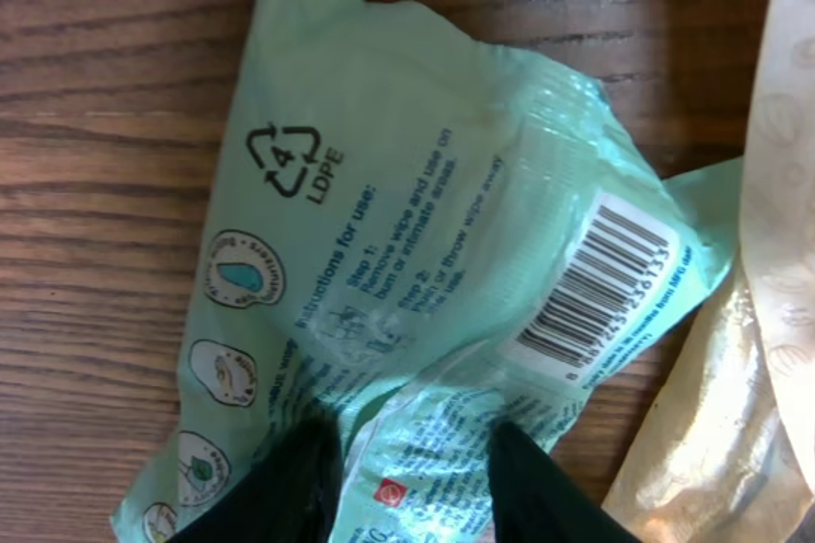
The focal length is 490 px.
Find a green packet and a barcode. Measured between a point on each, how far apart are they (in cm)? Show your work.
Green packet: pixel (456, 255), depth ≈ 7.3 cm
Barcode: pixel (621, 261), depth ≈ 7.4 cm
Difference in the image plane ≈ 2.5 cm
Depth difference = 7.4 − 7.3 = 0.1 cm
Total distance = √(difference in the image plane² + depth difference²) = √(2.5² + 0.1²) = 2.5 cm
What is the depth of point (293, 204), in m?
0.071
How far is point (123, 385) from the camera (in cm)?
11.6
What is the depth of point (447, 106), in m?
0.070
